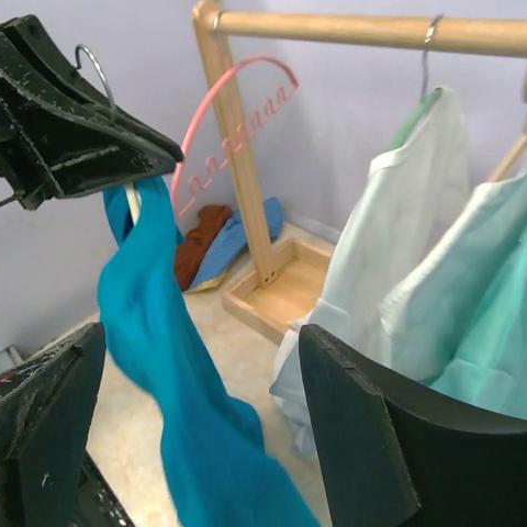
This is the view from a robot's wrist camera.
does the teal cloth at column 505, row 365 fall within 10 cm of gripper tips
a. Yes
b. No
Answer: b. No
